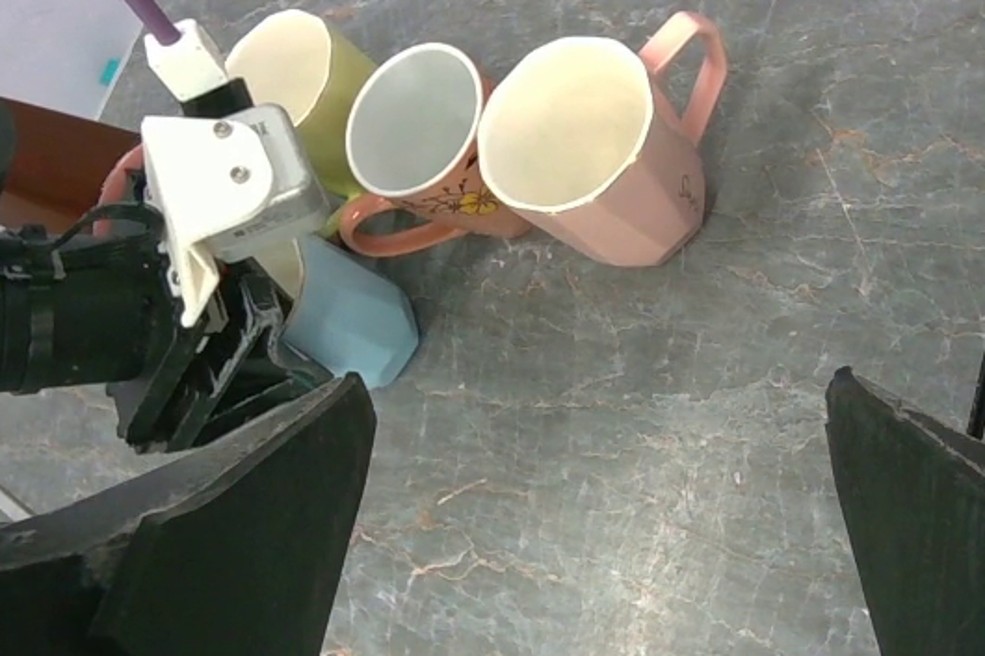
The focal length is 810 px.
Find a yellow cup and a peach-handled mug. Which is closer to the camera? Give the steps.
Yellow cup: pixel (294, 58), depth ≈ 43.0 cm
Peach-handled mug: pixel (578, 160), depth ≈ 37.0 cm
Compare the depths: 37.0 < 43.0
Answer: peach-handled mug
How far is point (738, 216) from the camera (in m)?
0.42
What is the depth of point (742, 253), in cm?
41.3
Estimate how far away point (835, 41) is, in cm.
42.3
